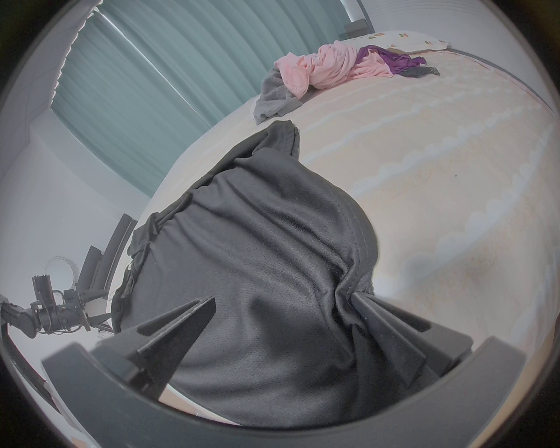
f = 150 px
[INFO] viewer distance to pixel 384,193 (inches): 4.0
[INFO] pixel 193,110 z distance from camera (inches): 45.5
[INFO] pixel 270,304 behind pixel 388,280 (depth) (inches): 1.0
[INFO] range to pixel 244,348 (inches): 3.5
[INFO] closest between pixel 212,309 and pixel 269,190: pixel 212,309
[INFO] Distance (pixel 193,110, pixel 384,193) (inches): 71.2
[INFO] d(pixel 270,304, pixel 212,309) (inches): 1.6
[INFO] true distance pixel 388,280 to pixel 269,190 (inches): 5.4
